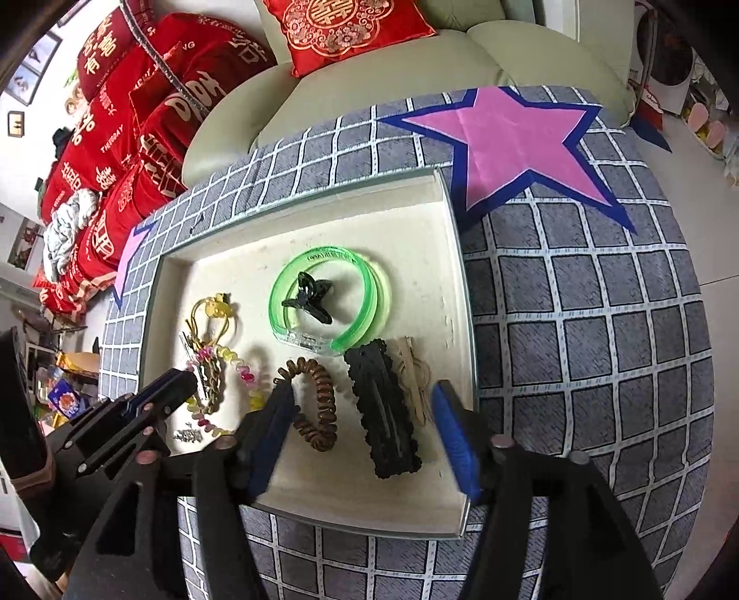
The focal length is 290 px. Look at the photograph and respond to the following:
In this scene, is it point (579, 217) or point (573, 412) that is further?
point (579, 217)

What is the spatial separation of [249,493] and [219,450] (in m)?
0.02

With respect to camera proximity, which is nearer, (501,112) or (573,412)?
(573,412)

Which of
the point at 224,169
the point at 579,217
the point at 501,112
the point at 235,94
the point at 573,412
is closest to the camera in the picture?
the point at 573,412

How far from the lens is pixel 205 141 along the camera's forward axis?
1.673 ft

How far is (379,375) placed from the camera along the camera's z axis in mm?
163

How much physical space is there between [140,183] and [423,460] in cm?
120.8

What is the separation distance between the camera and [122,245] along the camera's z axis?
942 millimetres

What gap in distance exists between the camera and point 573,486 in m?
0.05

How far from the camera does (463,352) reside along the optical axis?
15.5 centimetres

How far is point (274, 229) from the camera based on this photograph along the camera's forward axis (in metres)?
0.22

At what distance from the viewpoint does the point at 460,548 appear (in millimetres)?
123

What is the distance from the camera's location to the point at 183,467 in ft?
0.21

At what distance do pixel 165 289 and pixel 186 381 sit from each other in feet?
0.49

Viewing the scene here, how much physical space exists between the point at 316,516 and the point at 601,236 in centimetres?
26.5

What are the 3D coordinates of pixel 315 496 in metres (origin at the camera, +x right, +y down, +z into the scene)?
(-0.031, 0.123, 0.162)

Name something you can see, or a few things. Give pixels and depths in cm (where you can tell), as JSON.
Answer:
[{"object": "brown spiral hair tie", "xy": [324, 411]}, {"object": "long black scalloped hair clip", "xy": [384, 411], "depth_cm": 15.6}]

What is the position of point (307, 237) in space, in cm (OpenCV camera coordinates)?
(-4.4, -6.2, 21.9)
